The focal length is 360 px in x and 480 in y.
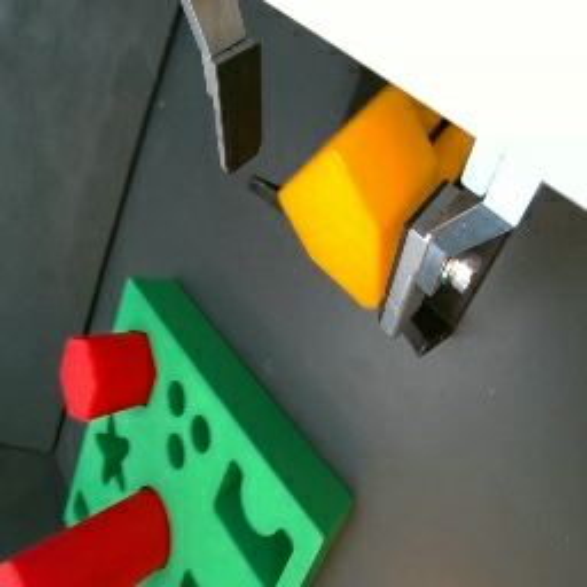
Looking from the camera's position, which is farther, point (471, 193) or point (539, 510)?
point (539, 510)

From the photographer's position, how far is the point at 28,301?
0.42 m

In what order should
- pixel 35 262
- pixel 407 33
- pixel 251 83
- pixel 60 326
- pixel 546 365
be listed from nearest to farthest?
pixel 407 33 → pixel 251 83 → pixel 546 365 → pixel 35 262 → pixel 60 326

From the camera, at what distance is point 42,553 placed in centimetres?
22.9

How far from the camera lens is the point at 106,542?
253mm

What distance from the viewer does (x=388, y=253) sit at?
0.488 ft

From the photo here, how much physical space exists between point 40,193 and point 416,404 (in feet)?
1.31

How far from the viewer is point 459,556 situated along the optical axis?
0.712ft

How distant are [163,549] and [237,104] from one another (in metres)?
0.26

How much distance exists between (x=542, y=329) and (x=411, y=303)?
0.384 feet

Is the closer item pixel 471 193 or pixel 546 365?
pixel 471 193

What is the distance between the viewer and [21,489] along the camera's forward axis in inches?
17.87

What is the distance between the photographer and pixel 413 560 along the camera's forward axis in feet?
0.76

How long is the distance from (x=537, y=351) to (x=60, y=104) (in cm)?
42.9

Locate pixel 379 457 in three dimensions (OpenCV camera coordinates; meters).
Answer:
(0.063, 0.083, 0.245)

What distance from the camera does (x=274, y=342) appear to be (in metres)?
0.29

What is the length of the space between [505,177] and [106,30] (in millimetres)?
376

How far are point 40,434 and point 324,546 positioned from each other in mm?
438

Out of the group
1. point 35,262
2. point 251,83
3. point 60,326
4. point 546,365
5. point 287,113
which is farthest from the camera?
point 60,326

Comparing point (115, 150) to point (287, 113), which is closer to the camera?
point (287, 113)

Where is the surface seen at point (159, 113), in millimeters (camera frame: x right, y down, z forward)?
(-131, -141, 368)

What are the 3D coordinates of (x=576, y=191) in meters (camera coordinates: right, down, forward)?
(0.049, -0.013, 0.060)

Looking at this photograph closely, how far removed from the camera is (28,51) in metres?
0.33
